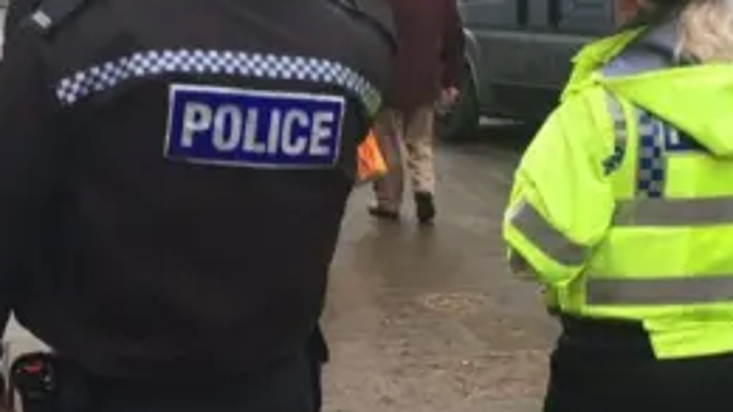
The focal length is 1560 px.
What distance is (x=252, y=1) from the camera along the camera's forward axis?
2284mm

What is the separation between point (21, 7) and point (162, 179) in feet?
1.07

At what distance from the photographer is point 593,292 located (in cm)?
281

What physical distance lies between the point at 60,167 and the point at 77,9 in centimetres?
23

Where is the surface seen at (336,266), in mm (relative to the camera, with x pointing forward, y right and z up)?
(8430, -161, -329)

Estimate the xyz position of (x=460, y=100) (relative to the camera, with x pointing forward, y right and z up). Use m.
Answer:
(13.73, 0.83, 0.92)

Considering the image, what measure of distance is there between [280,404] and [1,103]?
2.07 feet

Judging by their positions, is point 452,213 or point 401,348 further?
point 452,213

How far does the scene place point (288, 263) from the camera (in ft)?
7.75

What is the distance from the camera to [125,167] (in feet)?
7.23

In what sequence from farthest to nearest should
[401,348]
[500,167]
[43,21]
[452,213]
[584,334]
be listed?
[500,167] → [452,213] → [401,348] → [584,334] → [43,21]

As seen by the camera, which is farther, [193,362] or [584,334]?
[584,334]

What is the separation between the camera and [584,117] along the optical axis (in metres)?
2.78

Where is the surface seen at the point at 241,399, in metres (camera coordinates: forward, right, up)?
(2.36, -0.19, -0.29)

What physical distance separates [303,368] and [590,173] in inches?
24.8

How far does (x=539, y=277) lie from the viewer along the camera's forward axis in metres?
2.79

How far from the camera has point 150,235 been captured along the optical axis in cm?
222

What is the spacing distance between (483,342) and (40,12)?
15.6 ft

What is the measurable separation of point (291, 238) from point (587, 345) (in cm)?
76

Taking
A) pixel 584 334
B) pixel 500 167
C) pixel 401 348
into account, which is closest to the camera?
pixel 584 334

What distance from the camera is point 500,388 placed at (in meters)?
6.07

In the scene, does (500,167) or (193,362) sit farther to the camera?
(500,167)

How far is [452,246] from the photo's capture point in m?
9.05
